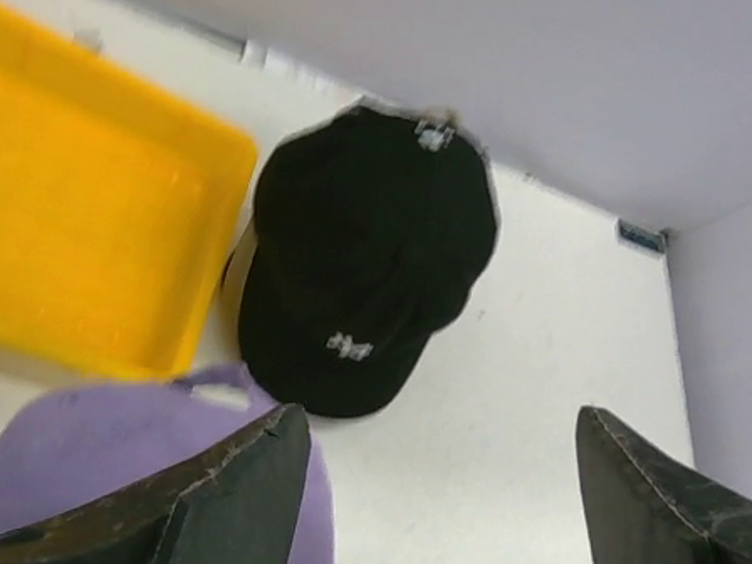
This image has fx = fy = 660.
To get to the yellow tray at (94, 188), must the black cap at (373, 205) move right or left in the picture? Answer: left
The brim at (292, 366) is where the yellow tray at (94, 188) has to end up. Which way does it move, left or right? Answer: right
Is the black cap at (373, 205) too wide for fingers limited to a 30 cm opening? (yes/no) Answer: no
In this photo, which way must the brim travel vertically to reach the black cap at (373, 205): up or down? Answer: up
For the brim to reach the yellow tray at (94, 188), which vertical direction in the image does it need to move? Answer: up
